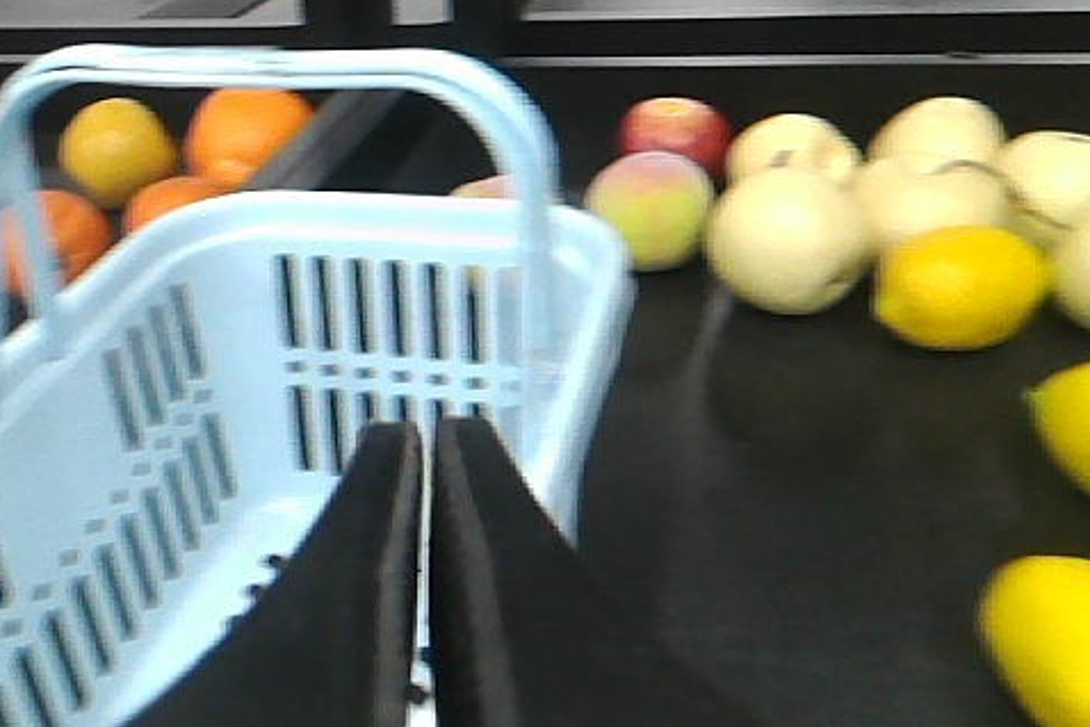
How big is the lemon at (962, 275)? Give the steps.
Physical size ≈ 6.5 cm
Edges: (962, 226), (962, 349)
Apparent size = 349 - 226 = 123 px
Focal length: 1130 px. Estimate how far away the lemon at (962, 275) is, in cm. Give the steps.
Distance = focal length * physical size / apparent size = 1130 * 6.5 / 123 = 59.7 cm
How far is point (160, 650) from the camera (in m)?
0.450
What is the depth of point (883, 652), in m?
0.427
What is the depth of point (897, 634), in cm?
43.4
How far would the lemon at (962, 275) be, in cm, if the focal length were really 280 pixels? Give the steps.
Distance = focal length * physical size / apparent size = 280 * 6.5 / 123 = 14.8 cm
